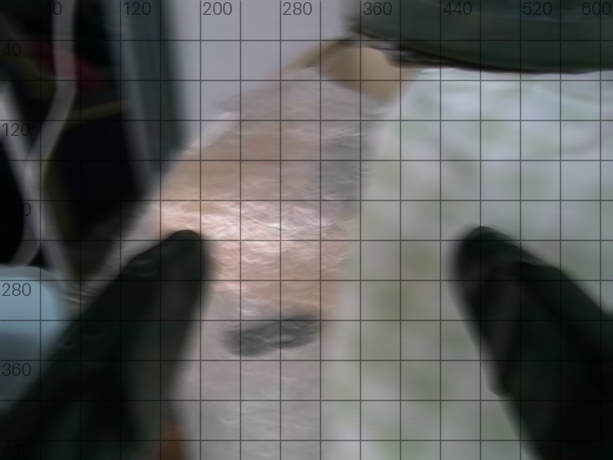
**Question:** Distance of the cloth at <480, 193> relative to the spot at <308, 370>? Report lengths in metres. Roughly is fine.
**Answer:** 0.12 m

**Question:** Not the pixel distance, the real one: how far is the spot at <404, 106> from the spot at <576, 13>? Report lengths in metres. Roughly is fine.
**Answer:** 0.35 m

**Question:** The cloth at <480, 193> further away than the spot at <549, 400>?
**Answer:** yes

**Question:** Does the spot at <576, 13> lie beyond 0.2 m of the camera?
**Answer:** yes

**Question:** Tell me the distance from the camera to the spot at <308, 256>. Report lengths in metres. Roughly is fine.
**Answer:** 0.18 m

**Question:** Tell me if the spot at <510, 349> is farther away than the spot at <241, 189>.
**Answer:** no

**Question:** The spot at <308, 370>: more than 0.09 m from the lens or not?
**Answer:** yes

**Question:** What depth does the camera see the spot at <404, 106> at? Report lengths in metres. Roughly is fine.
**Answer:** 0.20 m

